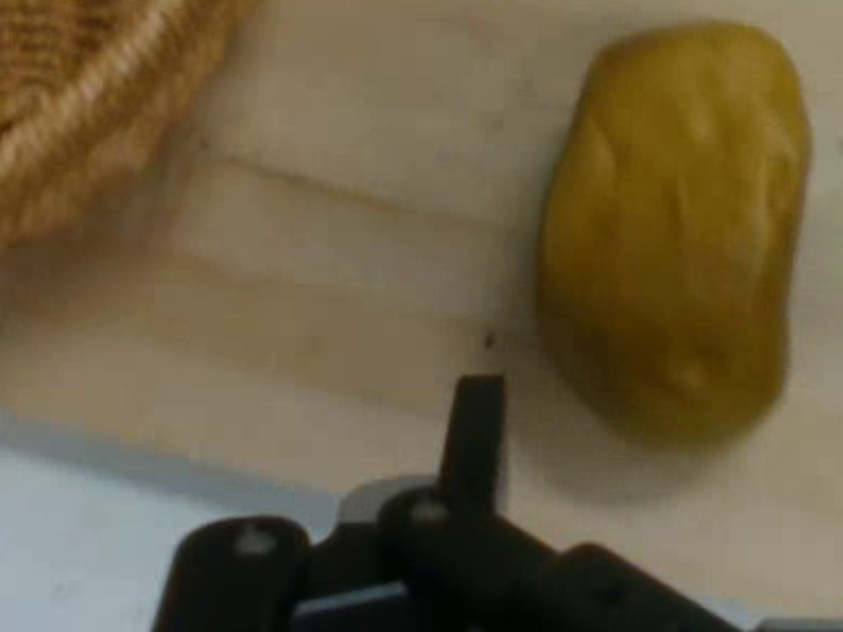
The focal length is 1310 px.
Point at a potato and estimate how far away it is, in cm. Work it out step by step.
Position in the image: (672, 216)
Endpoints: (649, 437), (694, 25)
Size in the image = sqrt((694 - 649)^2 + (437 - 25)^2) = 414 px
Real size: about 8.5 cm
Distance = focal length * real size / size in the image = 1310 * 8.5 / 414 = 26.9 cm
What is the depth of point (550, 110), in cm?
31.9
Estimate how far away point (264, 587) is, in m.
0.11
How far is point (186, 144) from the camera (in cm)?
32.5
